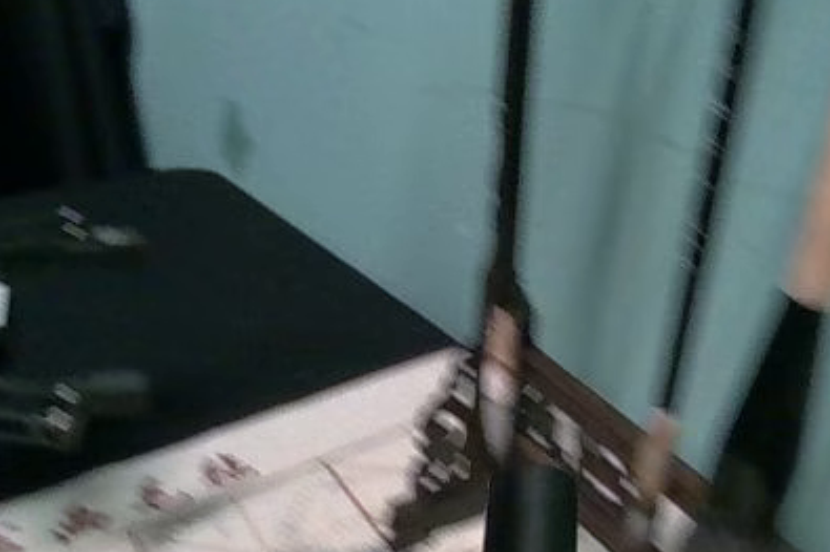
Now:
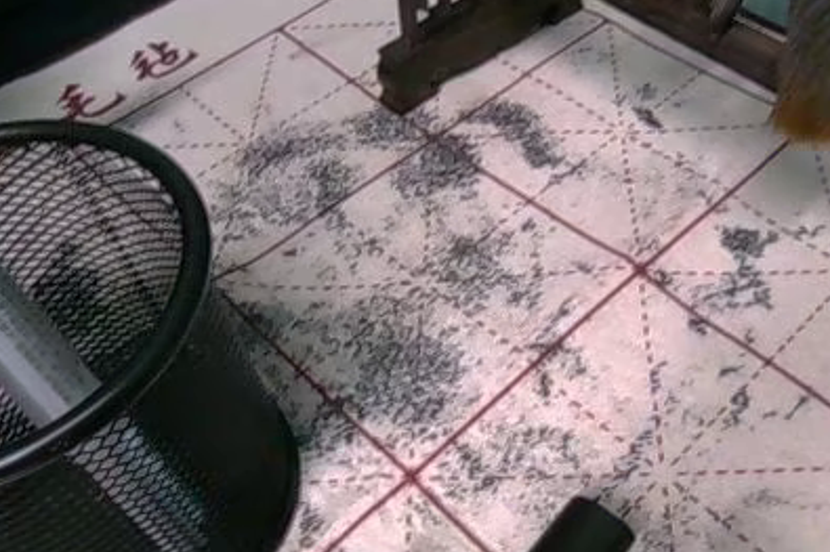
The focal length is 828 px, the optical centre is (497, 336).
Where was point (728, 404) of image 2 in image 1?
out of view
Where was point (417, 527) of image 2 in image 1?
out of view
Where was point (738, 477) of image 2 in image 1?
out of view
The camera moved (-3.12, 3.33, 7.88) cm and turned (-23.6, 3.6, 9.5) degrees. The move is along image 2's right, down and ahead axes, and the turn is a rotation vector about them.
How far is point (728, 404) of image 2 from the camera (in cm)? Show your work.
In image 1: out of view, so can't triangulate
Estimated depth ≈ 24.0 cm
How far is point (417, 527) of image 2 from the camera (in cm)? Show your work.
In image 1: out of view, so can't triangulate
Estimated depth ≈ 22.2 cm
